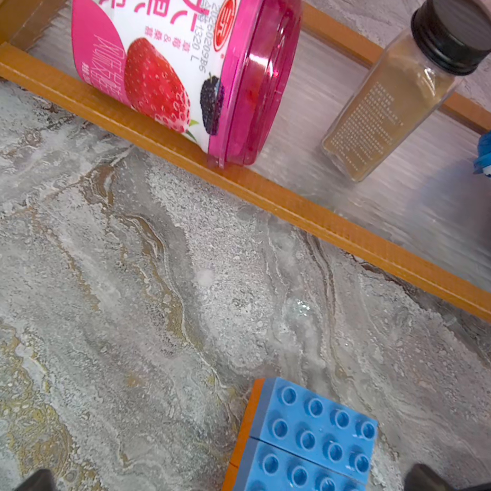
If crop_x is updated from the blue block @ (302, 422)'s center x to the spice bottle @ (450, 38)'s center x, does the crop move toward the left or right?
right
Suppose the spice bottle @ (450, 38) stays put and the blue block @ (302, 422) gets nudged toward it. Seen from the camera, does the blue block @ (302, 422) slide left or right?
right
